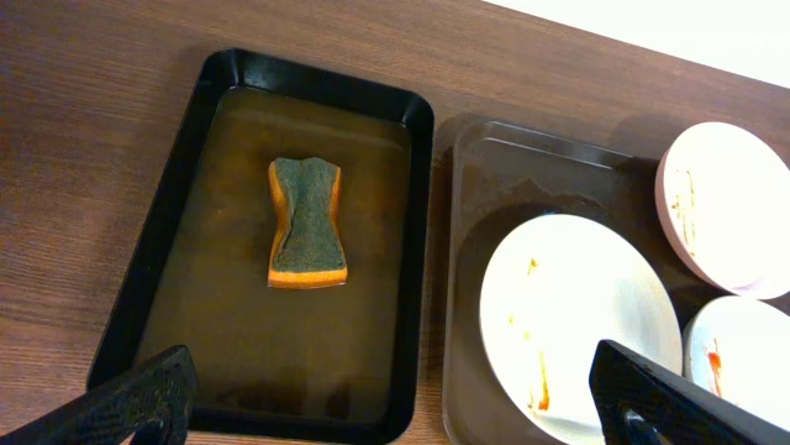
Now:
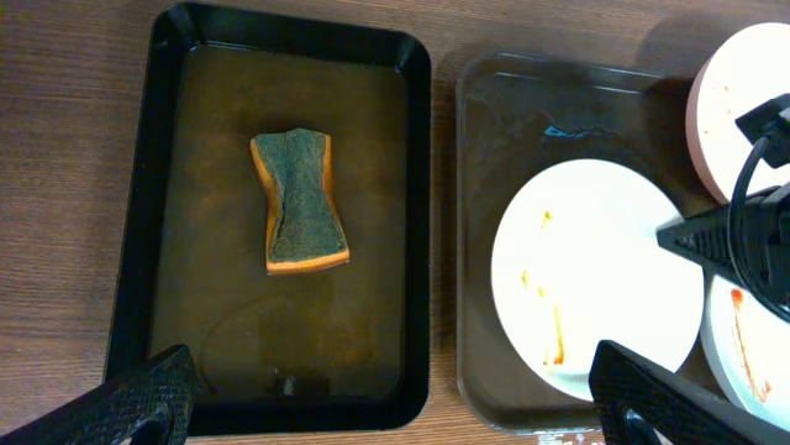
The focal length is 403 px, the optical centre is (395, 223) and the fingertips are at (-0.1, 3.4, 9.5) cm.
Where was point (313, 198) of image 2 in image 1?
[320, 218]
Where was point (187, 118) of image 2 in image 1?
[215, 143]
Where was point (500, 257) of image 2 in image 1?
[488, 295]
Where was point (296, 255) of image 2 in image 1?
[298, 266]
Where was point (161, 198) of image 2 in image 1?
[179, 207]
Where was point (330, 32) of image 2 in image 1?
[351, 86]
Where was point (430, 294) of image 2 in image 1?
[420, 325]
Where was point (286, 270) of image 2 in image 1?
[286, 284]
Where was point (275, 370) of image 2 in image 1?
[264, 379]
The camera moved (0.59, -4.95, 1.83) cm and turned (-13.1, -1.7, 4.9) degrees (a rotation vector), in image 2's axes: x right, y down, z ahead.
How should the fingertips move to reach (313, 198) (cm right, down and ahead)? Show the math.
Match in image 1: (320, 218)
Lens distortion: small
Without the rotation = (320, 218) rotated by (13.1, 1.7, -4.9) degrees = (326, 130)
Parallax in y = 130 - 198 = -68 px
Pixels from centre = 130 - 223 = -93 px
Depth = (focal length · move down - pixels from centre · move ahead) / parallax = (403 · (-4.95) - (-93) · 1.83) / (-68) = (-1994.85 - (-170.19)) / (-68) = -1824.66 / (-68) = 26.8 cm
Right of the camera = (x - centre x) · depth / focal length = (313 - 395) · 26.8 / 403 = -5.5 cm
Down from the camera = (y - centre y) · depth / focal length = (198 - 223) · 26.8 / 403 = -1.7 cm
Offset = (right, down, depth) - fingertips = (-5.5, -1.7, 26.8) - (-0.1, 3.4, 9.5) = (-5.4, -5.1, 17.3) cm
Between the fingers? no
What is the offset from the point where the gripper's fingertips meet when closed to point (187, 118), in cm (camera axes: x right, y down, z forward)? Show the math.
Match in image 1: (215, 143)
Lens distortion: small
Without the rotation = (215, 143) rotated by (13.1, 1.7, -4.9) degrees = (206, 60)
Parallax in y = 60 - 118 = -58 px
Pixels from centre = 60 - 223 = -163 px
Depth = (focal length · move down - pixels from centre · move ahead) / parallax = (403 · (-4.95) - (-163) · 1.83) / (-58) = (-1994.85 - (-298.29)) / (-58) = -1696.56 / (-58) = 29.3 cm
Right of the camera ≈ -15.4 cm
Down from the camera ≈ -7.8 cm
Offset = (right, down, depth) - fingertips = (-15.4, -7.8, 29.3) - (-0.1, 3.4, 9.5) = (-15.3, -11.2, 19.8) cm
Between the fingers? no
